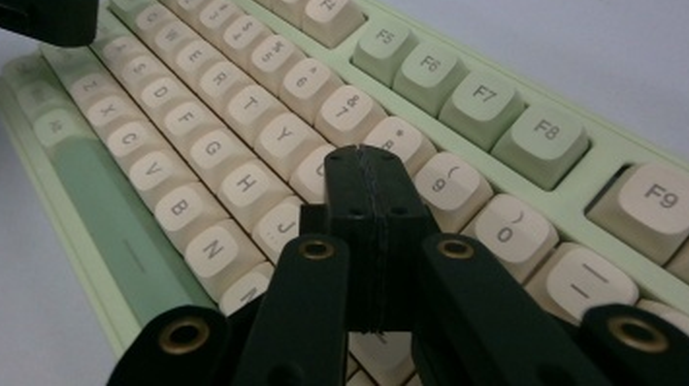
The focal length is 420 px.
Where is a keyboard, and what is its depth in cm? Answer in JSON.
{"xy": [251, 68], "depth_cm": 15.4}
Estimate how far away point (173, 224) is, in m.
0.124
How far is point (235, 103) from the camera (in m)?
0.145
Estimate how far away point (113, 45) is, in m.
0.178
